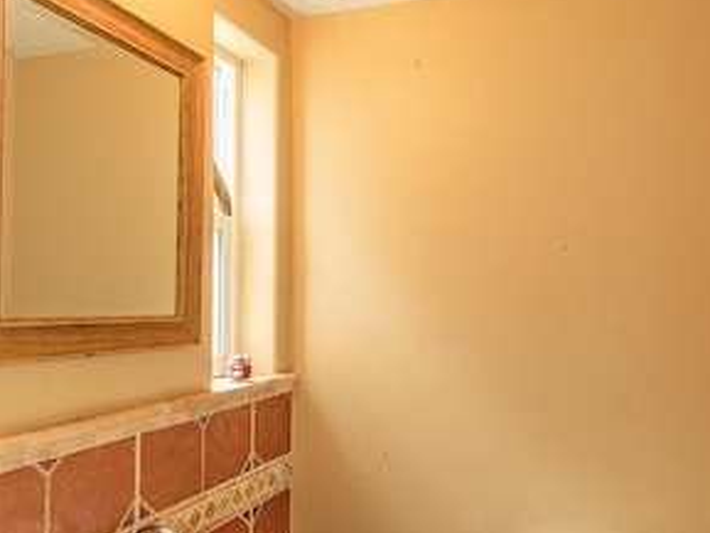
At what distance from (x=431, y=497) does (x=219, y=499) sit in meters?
0.54

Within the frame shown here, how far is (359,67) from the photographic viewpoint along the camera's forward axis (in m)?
1.63

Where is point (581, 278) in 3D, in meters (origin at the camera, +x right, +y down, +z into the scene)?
(0.56, 0.03, 1.38)

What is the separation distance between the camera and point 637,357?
4.34 feet

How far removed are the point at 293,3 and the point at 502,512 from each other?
1.47 m

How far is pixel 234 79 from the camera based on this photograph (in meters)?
1.69

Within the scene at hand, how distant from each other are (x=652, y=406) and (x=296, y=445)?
95cm

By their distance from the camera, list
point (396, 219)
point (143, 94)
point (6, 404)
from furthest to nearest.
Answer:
1. point (396, 219)
2. point (143, 94)
3. point (6, 404)

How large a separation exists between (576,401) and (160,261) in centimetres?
102

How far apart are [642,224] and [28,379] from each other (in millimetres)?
1310

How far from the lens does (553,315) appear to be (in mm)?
1402

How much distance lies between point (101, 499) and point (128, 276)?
0.42 m

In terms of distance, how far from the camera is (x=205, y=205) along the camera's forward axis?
1.37m

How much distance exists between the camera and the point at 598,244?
4.49 ft

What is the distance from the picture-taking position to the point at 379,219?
5.19ft

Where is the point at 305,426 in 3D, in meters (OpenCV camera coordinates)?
(-0.13, 0.46, 1.65)

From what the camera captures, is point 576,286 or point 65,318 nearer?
point 65,318

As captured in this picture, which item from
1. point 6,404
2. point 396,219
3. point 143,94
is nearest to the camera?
point 6,404

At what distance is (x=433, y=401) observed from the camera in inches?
59.1

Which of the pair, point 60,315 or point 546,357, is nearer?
point 60,315

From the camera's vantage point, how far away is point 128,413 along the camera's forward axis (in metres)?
1.14

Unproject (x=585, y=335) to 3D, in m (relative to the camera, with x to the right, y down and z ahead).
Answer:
(0.57, 0.17, 1.37)
